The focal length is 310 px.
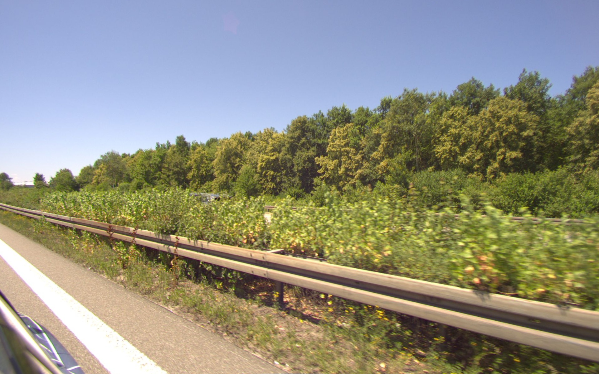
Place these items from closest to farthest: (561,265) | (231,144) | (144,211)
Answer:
(561,265), (144,211), (231,144)

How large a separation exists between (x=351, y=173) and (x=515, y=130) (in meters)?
18.7

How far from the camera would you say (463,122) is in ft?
117

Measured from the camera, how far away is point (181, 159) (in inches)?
3108

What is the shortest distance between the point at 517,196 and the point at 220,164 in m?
49.1

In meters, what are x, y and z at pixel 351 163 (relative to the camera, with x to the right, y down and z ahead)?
(7.93, -3.05, 43.34)

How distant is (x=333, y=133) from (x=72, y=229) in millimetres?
39153

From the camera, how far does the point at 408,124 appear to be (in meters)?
36.0

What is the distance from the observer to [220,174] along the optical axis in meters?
59.7

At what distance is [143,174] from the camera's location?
67.9 meters

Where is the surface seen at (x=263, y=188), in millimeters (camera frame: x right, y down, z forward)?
(-5188, 325, 52025)

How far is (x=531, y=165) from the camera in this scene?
3344 cm

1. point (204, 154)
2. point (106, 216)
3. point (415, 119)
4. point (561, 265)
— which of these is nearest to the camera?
point (561, 265)

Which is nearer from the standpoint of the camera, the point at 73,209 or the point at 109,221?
the point at 109,221

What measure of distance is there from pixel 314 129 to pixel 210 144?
32.5 m

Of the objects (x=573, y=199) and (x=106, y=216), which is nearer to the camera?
(x=106, y=216)

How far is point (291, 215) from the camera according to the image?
15.4ft

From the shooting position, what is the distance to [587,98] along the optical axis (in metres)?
30.6

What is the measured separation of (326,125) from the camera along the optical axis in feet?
159

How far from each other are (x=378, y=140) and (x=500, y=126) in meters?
13.8

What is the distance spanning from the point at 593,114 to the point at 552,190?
17133 mm

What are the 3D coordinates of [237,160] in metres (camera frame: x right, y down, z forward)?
(-10.85, -4.63, 58.84)

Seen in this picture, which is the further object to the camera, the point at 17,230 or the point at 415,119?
the point at 415,119
